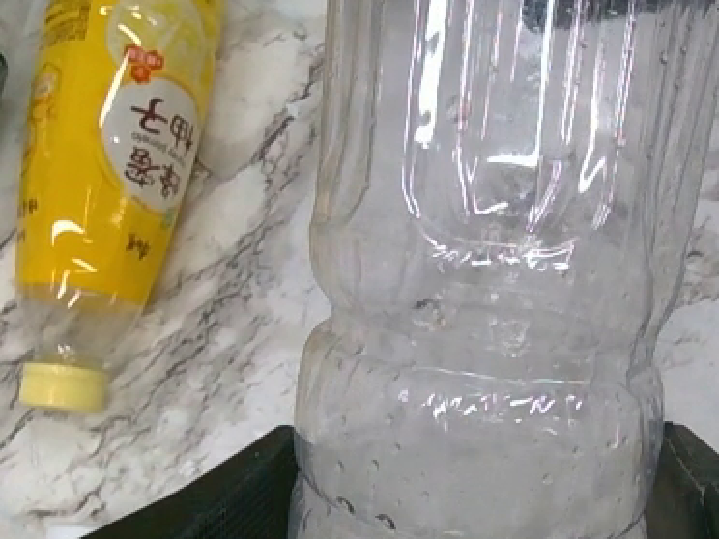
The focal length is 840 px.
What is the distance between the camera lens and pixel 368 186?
122 mm

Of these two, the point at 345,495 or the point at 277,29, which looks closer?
the point at 345,495

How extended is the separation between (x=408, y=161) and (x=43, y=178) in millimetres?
267

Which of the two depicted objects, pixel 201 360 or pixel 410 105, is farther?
pixel 201 360

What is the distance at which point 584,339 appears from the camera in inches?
4.63

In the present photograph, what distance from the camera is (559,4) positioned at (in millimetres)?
113

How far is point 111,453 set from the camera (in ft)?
1.210

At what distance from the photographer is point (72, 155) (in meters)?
0.351

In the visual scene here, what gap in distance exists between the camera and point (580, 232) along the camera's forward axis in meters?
0.116

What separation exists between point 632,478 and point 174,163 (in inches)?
11.26

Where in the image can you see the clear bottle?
[488, 252]

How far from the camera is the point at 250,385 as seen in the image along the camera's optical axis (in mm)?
381

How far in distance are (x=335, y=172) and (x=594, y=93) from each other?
3.9 cm

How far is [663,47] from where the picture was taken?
0.115 meters

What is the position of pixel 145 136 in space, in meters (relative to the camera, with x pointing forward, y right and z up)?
(0.358, -0.082, 0.052)

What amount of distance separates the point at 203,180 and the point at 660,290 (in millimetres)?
316

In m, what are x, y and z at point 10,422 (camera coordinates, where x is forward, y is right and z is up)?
(0.372, -0.141, -0.064)

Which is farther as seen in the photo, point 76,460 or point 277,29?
point 277,29
